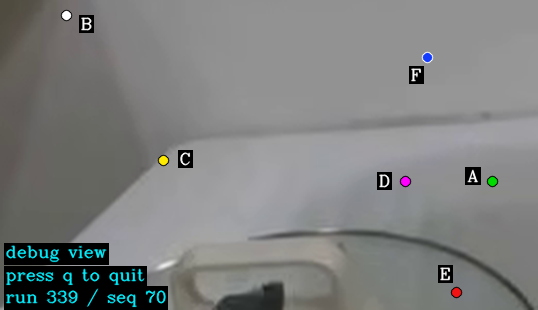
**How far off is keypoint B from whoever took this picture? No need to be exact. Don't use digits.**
seventy-five centimetres

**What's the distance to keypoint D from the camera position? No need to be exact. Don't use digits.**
fifty-six centimetres

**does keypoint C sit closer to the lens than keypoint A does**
no

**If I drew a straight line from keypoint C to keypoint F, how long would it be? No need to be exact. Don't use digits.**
twenty-nine centimetres

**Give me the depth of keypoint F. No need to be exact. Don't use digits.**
sixty-seven centimetres

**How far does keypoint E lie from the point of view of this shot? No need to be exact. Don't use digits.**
thirty-nine centimetres

